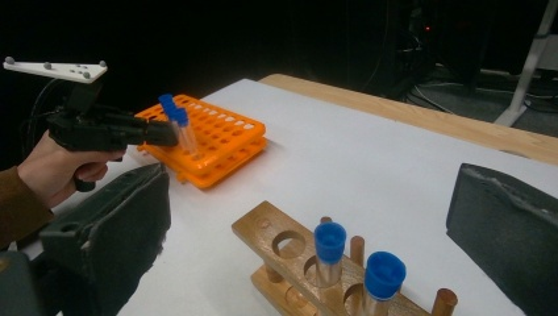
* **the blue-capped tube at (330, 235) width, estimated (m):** 0.013
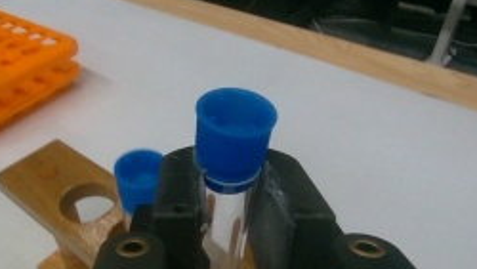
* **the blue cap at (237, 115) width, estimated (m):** 0.013
